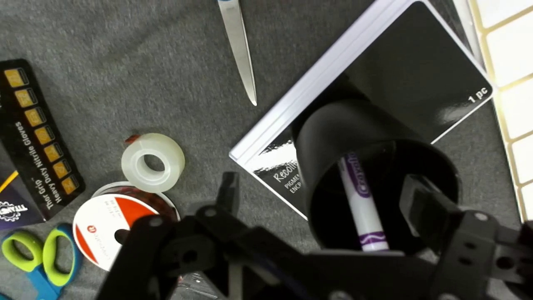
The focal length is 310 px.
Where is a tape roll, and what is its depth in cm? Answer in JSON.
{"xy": [154, 181], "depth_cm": 28.8}
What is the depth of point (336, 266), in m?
0.089
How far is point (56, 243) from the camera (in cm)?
34.6
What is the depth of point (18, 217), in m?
0.261
